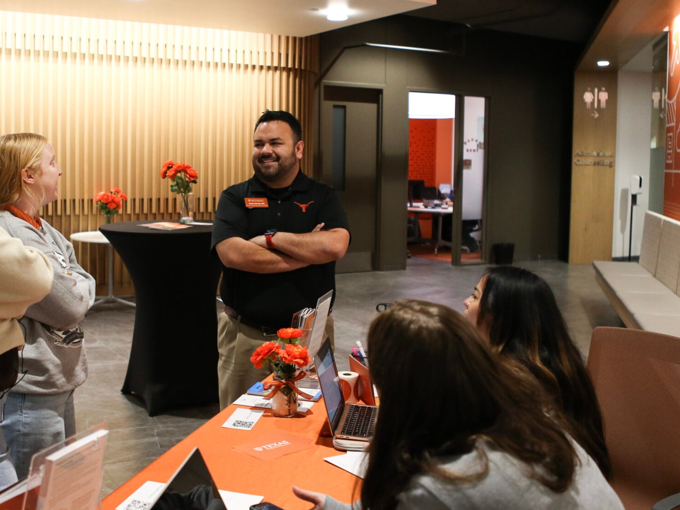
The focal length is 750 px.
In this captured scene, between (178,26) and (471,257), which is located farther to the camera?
(471,257)

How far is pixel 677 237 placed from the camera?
22.6 ft

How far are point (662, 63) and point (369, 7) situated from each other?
11.4 feet

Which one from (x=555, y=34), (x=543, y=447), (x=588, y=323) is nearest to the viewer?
(x=543, y=447)

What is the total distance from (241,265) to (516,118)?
9.42 meters

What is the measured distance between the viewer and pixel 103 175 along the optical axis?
26.1 feet

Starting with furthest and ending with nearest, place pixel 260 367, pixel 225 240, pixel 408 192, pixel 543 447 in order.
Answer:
1. pixel 408 192
2. pixel 225 240
3. pixel 260 367
4. pixel 543 447

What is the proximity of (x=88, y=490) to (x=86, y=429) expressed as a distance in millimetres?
142

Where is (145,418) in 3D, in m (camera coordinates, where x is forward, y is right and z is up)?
(4.60, -1.21, -1.01)

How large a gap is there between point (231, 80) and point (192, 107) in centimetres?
60

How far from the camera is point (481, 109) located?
12.1 m

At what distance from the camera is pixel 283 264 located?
10.1 ft

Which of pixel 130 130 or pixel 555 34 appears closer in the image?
pixel 130 130

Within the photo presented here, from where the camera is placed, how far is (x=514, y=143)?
11.7m

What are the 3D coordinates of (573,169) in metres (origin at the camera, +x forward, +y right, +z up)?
(11.91, 3.61, 1.35)

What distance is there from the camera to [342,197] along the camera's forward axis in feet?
32.9

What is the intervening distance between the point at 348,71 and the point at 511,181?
11.1 feet

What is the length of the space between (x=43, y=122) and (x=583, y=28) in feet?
23.8

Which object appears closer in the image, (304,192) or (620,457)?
(620,457)

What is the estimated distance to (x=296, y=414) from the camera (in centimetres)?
253

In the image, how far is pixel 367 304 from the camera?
8.08 meters

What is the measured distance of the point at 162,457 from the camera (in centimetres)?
208

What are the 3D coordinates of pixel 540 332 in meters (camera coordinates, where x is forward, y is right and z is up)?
(2.04, 0.52, -0.20)
